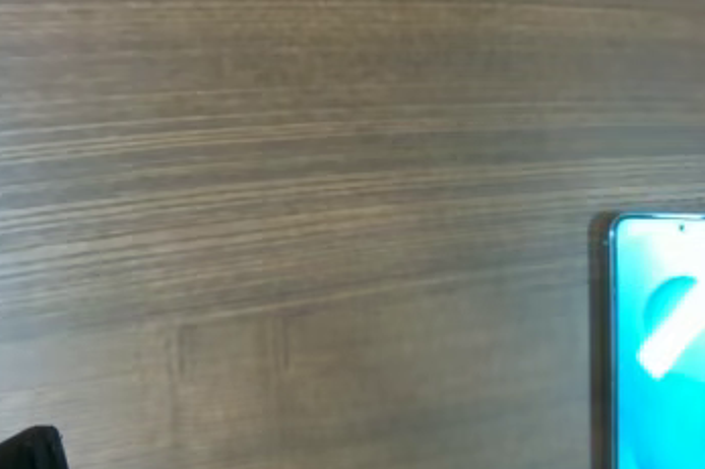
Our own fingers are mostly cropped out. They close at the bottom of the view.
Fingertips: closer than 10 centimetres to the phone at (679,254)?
Nope.
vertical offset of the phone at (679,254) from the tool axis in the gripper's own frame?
6.2 centimetres down.
